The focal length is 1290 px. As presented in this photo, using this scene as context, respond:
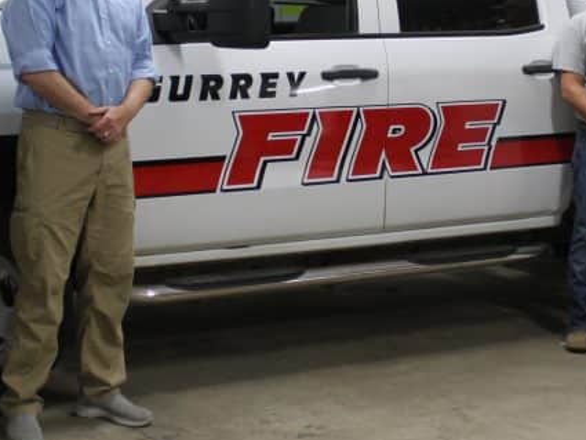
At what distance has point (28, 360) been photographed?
476cm

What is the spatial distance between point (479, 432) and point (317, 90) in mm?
1529

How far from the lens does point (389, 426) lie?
5022 mm

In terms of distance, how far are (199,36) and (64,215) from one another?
0.92 meters

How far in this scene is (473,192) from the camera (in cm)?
580

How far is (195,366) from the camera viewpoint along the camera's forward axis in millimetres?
5826

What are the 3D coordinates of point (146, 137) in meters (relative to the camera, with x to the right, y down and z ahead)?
(-0.55, -0.32, 4.99)

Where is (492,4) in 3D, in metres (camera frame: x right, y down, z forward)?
(0.93, -1.01, 5.93)

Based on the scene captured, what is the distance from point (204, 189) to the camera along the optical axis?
16.9 ft

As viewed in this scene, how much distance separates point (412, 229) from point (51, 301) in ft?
5.68

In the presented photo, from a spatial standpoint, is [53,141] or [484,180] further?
[484,180]

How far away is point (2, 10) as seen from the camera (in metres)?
4.95

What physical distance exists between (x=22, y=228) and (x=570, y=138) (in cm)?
272

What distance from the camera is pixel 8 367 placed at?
15.7ft

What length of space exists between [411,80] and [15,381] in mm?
2046

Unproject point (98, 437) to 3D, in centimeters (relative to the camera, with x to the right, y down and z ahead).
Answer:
(-71, 80, 489)

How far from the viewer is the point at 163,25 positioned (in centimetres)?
499

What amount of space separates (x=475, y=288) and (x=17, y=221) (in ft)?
11.1

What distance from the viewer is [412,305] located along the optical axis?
695 cm

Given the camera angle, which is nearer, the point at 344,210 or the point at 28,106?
the point at 28,106
